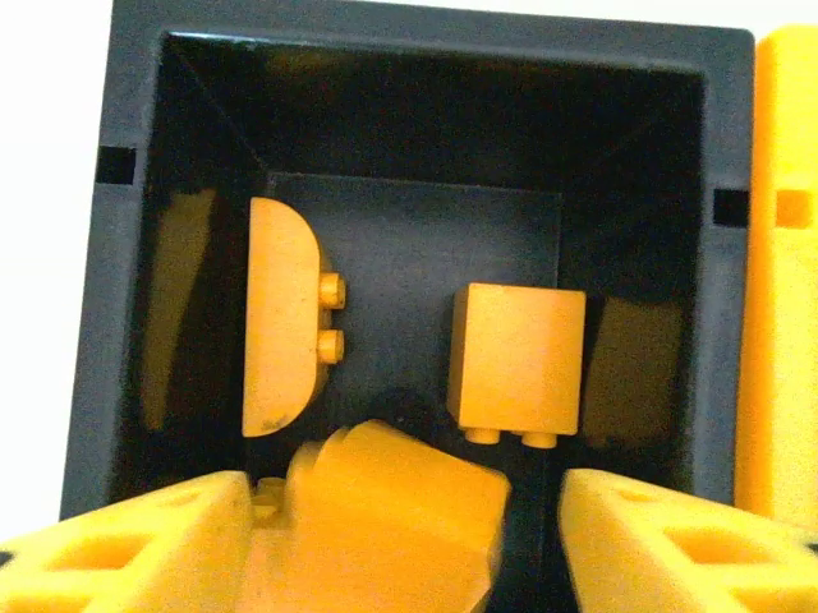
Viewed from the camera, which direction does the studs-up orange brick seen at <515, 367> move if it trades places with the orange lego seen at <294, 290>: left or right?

left

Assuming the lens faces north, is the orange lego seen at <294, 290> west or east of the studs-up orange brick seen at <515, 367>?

west

